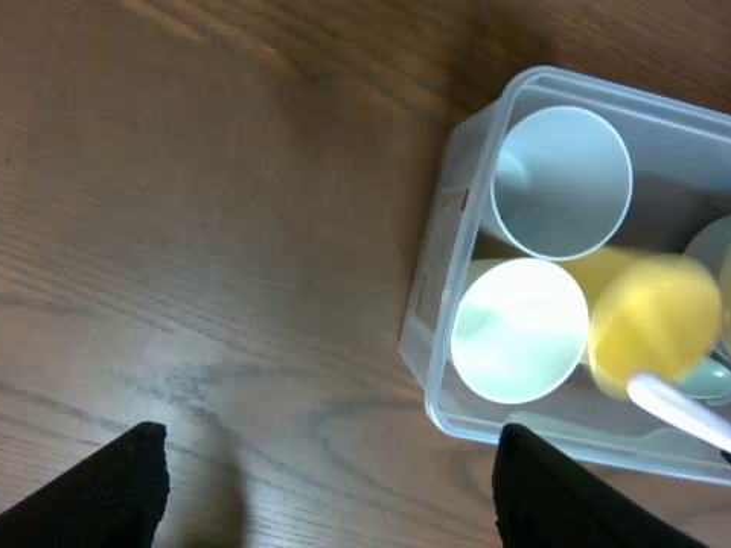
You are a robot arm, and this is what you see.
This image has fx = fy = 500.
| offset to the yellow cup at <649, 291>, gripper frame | 18.0 cm right, then 5.7 cm down, then 17.2 cm forward |
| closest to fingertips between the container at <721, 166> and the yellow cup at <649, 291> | The yellow cup |
